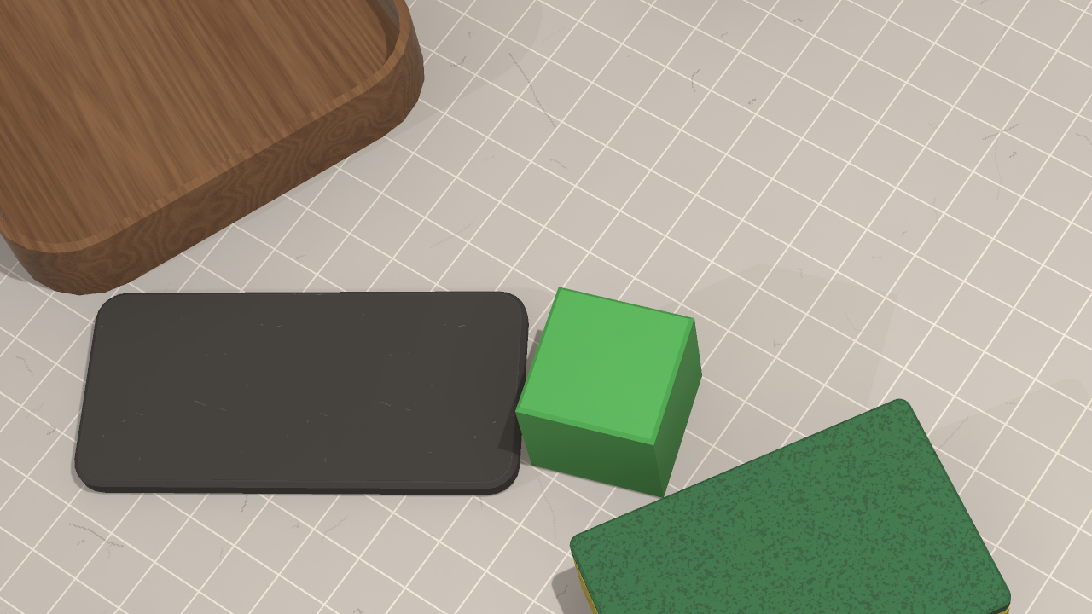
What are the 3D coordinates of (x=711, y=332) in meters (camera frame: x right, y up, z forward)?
(0.054, -0.008, 0.799)

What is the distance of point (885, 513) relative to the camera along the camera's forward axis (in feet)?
2.378

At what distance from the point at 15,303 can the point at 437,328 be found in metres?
0.149

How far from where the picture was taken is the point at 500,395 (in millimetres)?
788

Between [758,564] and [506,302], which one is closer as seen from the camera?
[758,564]

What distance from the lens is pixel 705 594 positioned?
0.720m

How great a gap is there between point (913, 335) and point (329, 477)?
7.61 inches

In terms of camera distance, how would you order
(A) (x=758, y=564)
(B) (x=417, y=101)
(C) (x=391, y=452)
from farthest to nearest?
(B) (x=417, y=101)
(C) (x=391, y=452)
(A) (x=758, y=564)

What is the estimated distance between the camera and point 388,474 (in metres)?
0.780

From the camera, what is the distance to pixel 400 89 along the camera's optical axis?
836mm

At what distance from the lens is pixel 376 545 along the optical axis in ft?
2.555

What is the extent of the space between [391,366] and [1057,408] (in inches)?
8.43

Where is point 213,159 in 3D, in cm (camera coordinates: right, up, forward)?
(-11.5, 5.1, 84.8)

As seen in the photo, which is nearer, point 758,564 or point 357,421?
point 758,564

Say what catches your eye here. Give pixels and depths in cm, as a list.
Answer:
- cube [610,391]: 74.5 cm

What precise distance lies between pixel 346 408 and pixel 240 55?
0.149m

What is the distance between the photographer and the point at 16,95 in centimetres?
86.9

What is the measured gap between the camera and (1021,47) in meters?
0.834
